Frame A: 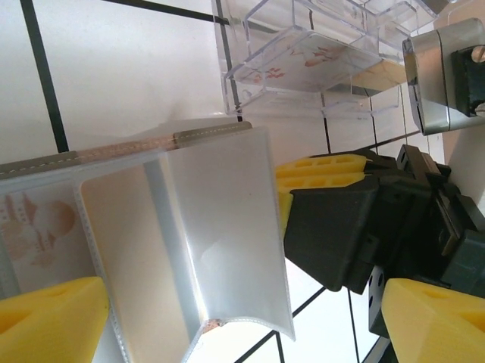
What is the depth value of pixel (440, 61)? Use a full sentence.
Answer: The estimated depth of pixel (440, 61) from the camera is 107 millimeters.
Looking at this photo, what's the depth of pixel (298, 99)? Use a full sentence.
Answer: Looking through the camera, pixel (298, 99) is about 226 millimeters away.
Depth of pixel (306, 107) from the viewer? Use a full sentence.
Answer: The camera is separated from pixel (306, 107) by 233 millimeters.
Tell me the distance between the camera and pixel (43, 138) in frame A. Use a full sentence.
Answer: From where the picture was taken, pixel (43, 138) in frame A is about 112 millimeters away.
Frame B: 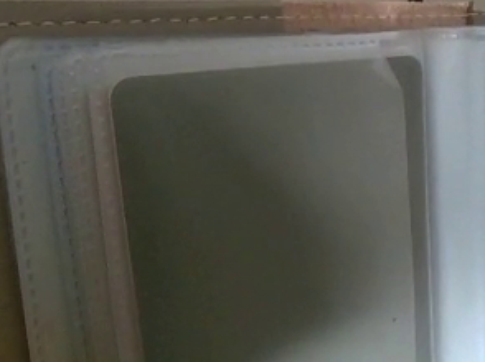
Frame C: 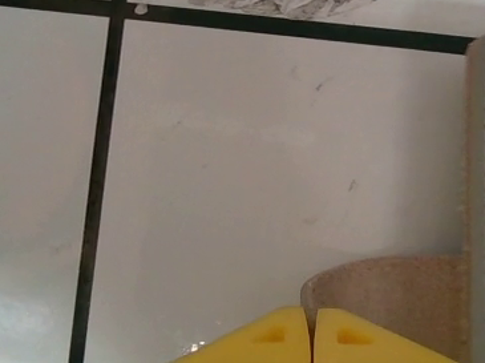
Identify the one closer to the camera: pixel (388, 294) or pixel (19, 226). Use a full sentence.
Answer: Depth-wise, of pixel (388, 294) and pixel (19, 226), the nearer is pixel (388, 294).
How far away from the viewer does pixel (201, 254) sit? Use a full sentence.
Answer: Pixel (201, 254) has a depth from the camera of 124 millimeters.
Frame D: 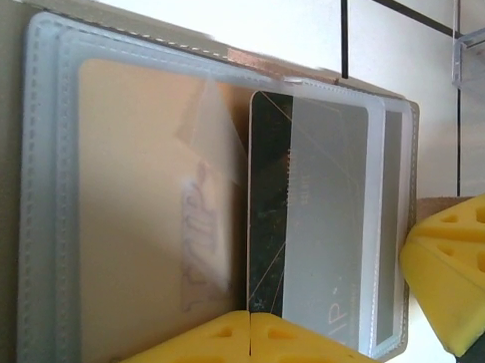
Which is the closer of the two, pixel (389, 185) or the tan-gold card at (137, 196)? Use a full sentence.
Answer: Of pixel (389, 185) and the tan-gold card at (137, 196), the one in front from the camera's view is the tan-gold card at (137, 196).
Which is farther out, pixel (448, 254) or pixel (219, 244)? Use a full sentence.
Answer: Of pixel (448, 254) and pixel (219, 244), the one with the larger depth is pixel (448, 254).
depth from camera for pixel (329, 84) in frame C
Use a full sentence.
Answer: The range from the camera to pixel (329, 84) in frame C is 114 millimeters.
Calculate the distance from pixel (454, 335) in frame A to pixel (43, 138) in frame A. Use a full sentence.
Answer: Between pixel (454, 335) in frame A and pixel (43, 138) in frame A, the distance is 140 millimeters.
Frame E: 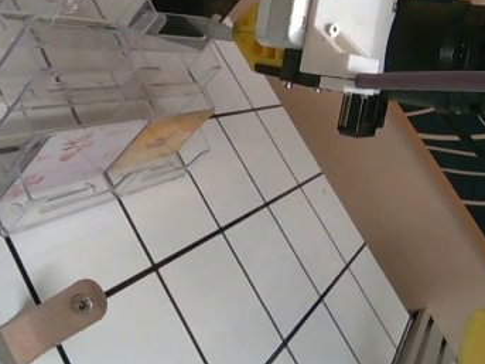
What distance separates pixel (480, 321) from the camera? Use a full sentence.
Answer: The camera sees pixel (480, 321) at a depth of 97 millimeters.
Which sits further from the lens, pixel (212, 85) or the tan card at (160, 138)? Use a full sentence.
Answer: Between pixel (212, 85) and the tan card at (160, 138), the one that lies farther from the camera is pixel (212, 85).
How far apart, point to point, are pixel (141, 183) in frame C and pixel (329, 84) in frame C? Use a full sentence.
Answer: Pixel (329, 84) in frame C lies at a distance from pixel (141, 183) in frame C of about 50 millimeters.
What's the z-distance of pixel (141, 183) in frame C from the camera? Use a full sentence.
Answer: Pixel (141, 183) in frame C sits 127 millimeters from the camera.
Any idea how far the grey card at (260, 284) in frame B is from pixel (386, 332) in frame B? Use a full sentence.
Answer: distance from the grey card at (260, 284) in frame B to pixel (386, 332) in frame B is roughly 30 millimeters
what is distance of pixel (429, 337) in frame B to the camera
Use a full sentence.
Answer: The depth at pixel (429, 337) in frame B is 125 millimeters.
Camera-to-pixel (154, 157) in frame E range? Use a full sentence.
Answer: Pixel (154, 157) in frame E has a depth from the camera of 414 millimeters.
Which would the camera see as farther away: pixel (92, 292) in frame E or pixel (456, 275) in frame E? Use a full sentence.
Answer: Given pixel (92, 292) in frame E and pixel (456, 275) in frame E, the farther one from the lens is pixel (456, 275) in frame E.
